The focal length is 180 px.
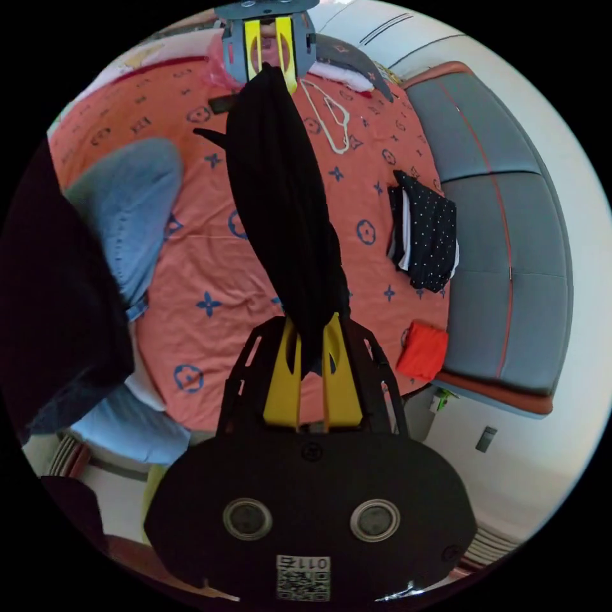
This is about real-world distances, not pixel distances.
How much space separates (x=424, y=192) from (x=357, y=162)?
238 mm

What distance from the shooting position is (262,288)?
14.89 inches

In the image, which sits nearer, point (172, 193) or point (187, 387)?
point (172, 193)

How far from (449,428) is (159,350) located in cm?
145.6

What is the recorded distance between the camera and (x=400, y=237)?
0.48 meters

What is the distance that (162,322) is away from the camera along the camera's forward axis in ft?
1.01

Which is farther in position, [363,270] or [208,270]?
[363,270]

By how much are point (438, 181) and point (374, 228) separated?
23.10 inches

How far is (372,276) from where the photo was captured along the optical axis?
49.1cm

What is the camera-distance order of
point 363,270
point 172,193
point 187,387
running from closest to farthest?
point 172,193 < point 187,387 < point 363,270

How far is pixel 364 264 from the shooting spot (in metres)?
0.48

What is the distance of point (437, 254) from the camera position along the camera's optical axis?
0.46m

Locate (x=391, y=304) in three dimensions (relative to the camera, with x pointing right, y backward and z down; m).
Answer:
(0.268, -0.531, -0.021)

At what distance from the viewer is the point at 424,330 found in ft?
1.91

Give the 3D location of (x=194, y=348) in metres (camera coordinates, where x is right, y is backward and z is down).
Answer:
(-0.242, -0.335, 0.079)

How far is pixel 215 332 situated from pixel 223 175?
34.8 cm

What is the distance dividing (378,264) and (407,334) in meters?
0.28

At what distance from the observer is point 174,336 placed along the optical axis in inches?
12.54

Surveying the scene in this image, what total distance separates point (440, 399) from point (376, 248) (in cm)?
92.3

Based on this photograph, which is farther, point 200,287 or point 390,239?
point 390,239

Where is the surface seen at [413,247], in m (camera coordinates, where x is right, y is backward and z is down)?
(0.309, -0.450, -0.186)

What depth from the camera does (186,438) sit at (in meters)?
0.37

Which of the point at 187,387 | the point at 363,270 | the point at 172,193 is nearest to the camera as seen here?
the point at 172,193
